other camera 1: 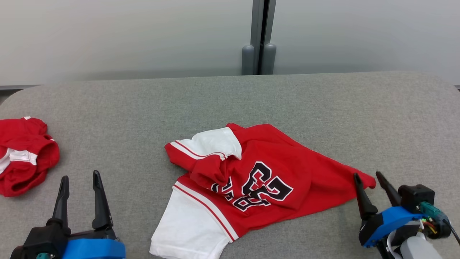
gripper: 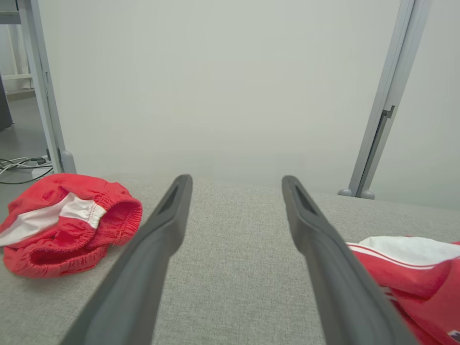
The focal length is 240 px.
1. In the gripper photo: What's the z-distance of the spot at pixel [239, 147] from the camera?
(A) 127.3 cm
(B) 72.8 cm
B
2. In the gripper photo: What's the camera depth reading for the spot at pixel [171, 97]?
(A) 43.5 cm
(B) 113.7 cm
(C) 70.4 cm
C
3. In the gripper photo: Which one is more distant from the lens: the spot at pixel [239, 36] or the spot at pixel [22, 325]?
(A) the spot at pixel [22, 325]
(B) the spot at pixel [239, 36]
B
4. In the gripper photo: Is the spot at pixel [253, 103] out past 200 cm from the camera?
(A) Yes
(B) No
B
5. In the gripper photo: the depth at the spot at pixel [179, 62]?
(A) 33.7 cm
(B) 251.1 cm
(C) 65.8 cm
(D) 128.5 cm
C
